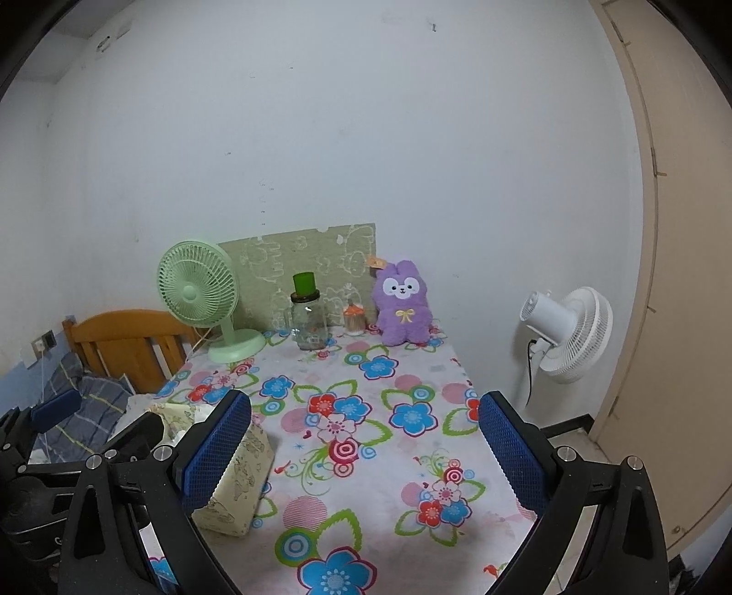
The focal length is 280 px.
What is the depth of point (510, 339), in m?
0.853
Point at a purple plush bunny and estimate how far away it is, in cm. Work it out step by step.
Pixel: (400, 290)
Endpoints: (378, 307), (426, 299)
Size in pixels = √((426 − 378)² + (307 − 299)²) = 49 px
True size ≈ 12.3 cm
Depth = focal length × true size / size in pixels = 280 × 12.3 / 49 = 70.3 cm
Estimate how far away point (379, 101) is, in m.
0.591
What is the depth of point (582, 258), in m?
0.744
